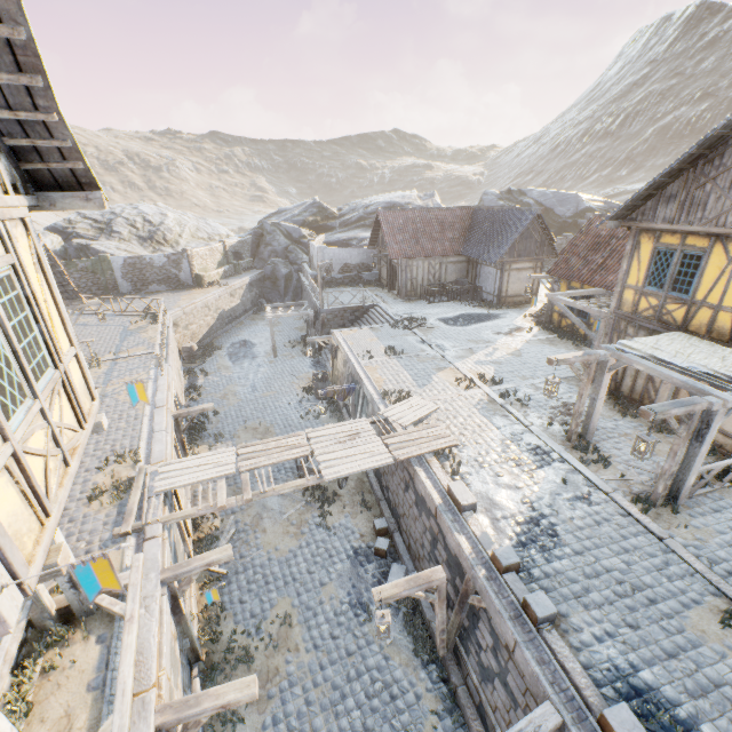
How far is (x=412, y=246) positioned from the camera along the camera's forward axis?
26078 mm

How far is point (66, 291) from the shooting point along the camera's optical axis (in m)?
15.4

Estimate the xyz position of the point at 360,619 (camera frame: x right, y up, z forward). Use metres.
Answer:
(-0.14, -6.81, 9.84)

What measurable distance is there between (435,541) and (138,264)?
3149cm

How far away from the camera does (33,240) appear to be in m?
4.85

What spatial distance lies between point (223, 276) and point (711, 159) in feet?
113

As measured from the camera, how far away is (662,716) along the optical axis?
5.31 metres

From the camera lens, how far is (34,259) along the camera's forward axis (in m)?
4.80

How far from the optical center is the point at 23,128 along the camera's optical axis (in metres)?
4.46

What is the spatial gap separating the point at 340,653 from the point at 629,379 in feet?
41.7

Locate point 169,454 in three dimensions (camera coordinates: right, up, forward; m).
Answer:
(-6.07, -2.74, 11.32)

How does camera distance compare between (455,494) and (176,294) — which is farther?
(176,294)

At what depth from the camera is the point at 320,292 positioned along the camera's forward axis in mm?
24578

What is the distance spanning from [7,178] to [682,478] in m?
13.4

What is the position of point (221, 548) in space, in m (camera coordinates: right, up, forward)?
(-3.16, -3.98, 7.99)

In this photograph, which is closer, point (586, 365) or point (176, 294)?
point (586, 365)

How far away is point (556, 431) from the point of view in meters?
11.8

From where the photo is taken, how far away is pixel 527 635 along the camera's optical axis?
21.0ft

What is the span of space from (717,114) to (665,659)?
10966cm

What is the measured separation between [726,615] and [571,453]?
15.2 ft

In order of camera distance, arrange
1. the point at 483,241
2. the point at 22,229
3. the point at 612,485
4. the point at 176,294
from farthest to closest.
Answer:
the point at 176,294, the point at 483,241, the point at 612,485, the point at 22,229

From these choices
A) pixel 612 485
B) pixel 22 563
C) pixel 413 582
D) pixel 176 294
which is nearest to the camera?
pixel 22 563
